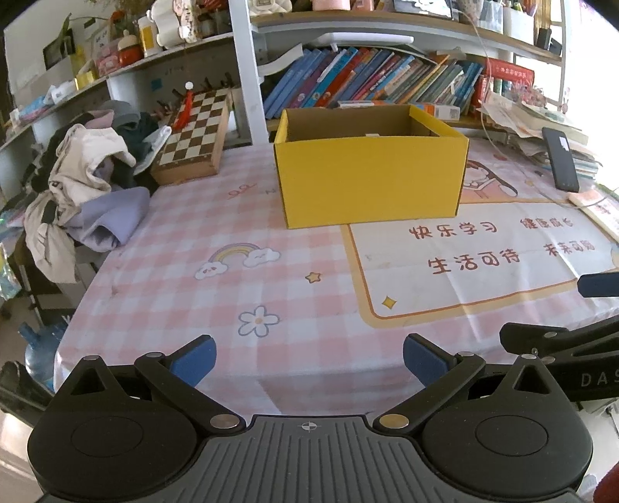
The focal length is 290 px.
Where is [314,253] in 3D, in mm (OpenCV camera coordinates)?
(4, -15, 339)

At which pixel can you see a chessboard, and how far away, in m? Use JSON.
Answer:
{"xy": [193, 136], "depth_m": 0.548}

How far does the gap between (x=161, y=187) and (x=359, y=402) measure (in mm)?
556

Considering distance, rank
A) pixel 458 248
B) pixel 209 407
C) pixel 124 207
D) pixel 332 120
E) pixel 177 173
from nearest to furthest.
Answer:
pixel 209 407, pixel 458 248, pixel 124 207, pixel 332 120, pixel 177 173

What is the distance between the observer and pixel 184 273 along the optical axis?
332mm

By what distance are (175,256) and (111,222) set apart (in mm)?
146

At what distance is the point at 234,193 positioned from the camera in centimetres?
47.8

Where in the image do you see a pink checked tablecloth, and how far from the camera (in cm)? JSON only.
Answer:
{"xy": [185, 248], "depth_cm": 37.2}

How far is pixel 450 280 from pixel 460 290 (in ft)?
0.055

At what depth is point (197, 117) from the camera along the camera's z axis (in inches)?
22.60

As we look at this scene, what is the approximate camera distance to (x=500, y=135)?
2.079 feet

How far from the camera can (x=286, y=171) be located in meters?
0.322

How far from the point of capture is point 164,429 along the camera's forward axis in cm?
5.2

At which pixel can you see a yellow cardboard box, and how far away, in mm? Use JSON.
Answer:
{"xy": [371, 182], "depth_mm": 335}

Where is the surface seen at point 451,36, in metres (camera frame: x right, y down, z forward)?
(0.436, -0.714, 0.600)

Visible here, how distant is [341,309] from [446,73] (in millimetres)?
760

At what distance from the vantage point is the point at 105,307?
29.8 cm

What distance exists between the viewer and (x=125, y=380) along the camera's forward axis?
7.6 cm

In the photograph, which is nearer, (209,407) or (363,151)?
(209,407)

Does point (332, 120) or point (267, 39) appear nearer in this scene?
point (332, 120)
